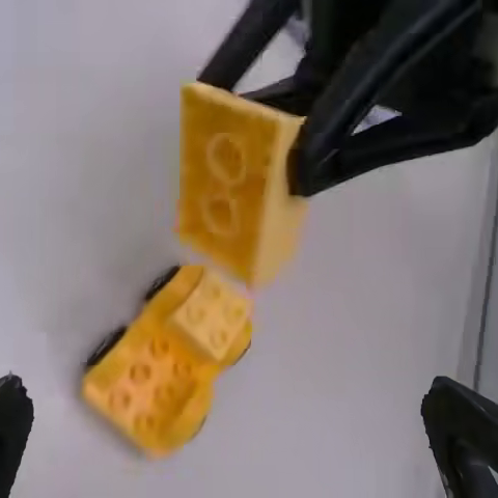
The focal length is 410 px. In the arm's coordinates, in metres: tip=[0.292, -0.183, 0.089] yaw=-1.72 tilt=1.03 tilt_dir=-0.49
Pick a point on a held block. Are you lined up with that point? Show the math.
Held block: at (227, 182)
Where the gripper would land if lowered straight down: (94, 432)
Offset right in the image ≈ -0.008 m, ignoring height (the point only appears right of the landing spot because of the viewpoint)
Offset up in the image ≈ 0.048 m
Image right, in the arm's axes = (cos(yaw), sin(yaw)) = (cos(-1.72), sin(-1.72)) = (-0.149, -0.989)
Image up, in the arm's axes = (-sin(yaw), cos(yaw)) = (0.989, -0.149)
Move = offset right × image right + offset up × image up = -0.008 × (-0.149, -0.989) + 0.048 × (0.989, -0.149) = (0.049, 0.001) m
Target = tip + move = (0.292, -0.183) + (0.049, 0.001) = (0.341, -0.182) m
Distance to move = √(0.049² + 0.001²) = 0.049 m
Lined up (within 0.02 m)? 0.049 ≥ 0.02, so no
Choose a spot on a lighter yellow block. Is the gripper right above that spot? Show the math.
Lighter yellow block: at (213, 315)
Where the gripper would land if lowered straight down: (94, 432)
Offset right in the image ≈ 0.043 m
Offset up in the image ≈ 0.054 m
Image right, in the arm's axes = (cos(yaw), sin(yaw)) = (cos(-1.72), sin(-1.72)) = (-0.149, -0.989)
Image up, in the arm's axes = (-sin(yaw), cos(yaw)) = (0.989, -0.149)
Move = offset right × image right + offset up × image up = 0.043 × (-0.149, -0.989) + 0.054 × (0.989, -0.149) = (0.047, -0.051) m
Target = tip + move = (0.292, -0.183) + (0.047, -0.051) = (0.339, -0.234) m
Distance to move = √(0.047² + (-0.051)²) = 0.069 m
Lined up (within 0.02 m)? 0.069 ≥ 0.02, so no
